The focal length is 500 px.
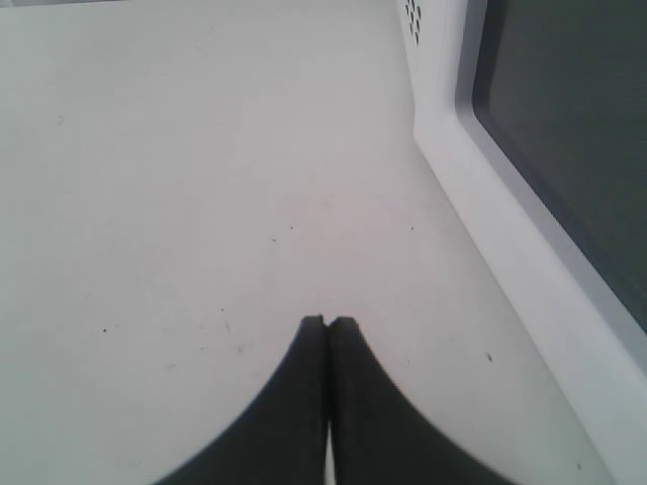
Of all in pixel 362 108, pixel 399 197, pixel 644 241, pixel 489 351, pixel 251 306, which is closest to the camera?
pixel 644 241

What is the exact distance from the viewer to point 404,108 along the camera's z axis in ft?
1.448

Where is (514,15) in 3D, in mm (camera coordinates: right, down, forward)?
(90, -96, 237)

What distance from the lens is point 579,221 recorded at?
213 mm

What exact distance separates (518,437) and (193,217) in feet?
0.785

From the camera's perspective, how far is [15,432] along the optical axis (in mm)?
243

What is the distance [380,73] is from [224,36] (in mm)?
198

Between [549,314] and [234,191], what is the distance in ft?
0.758

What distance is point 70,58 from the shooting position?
550mm

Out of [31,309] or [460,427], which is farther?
[31,309]

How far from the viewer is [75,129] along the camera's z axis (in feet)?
1.458

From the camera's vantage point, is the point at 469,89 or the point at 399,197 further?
the point at 399,197

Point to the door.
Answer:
[505,263]

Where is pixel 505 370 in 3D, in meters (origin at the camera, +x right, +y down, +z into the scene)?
(0.093, 0.076, 0.253)

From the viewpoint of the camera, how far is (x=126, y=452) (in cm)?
23.3

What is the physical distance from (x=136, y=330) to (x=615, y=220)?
0.243 metres

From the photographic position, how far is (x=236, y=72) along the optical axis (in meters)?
0.508

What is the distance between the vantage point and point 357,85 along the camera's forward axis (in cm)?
47.6
